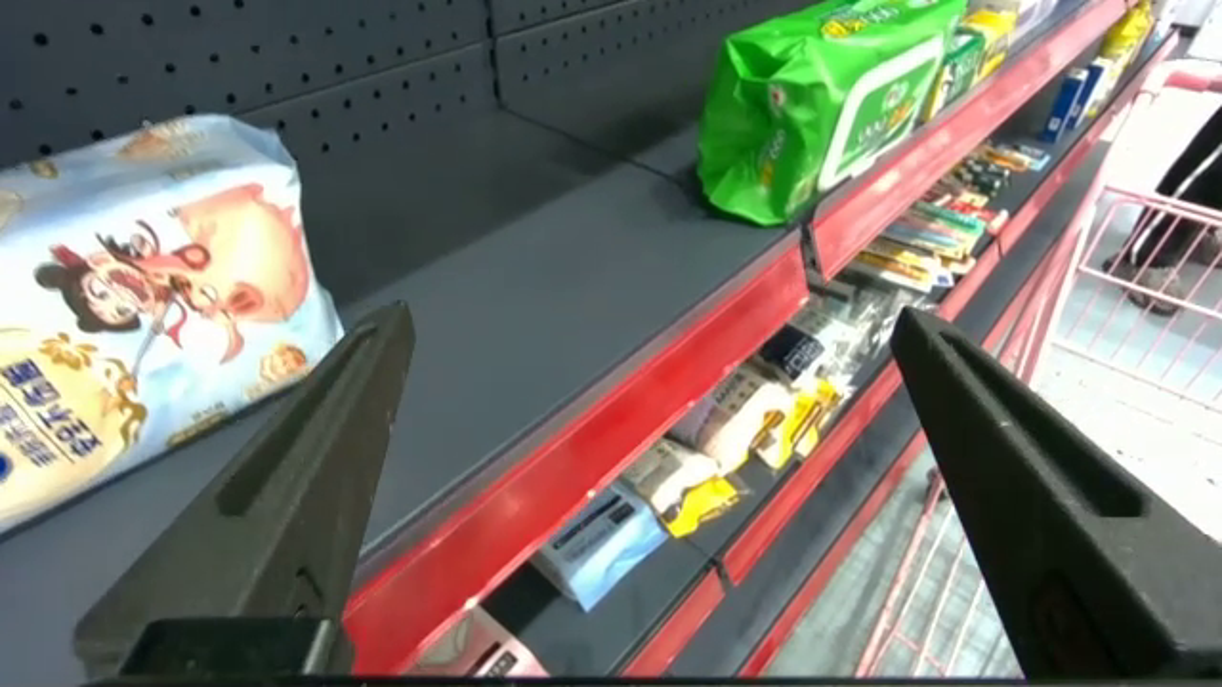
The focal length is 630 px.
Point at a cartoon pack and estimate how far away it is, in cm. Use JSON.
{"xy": [134, 285], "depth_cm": 23.2}
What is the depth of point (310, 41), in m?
0.42
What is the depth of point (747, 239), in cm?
38.7
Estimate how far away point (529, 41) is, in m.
0.55
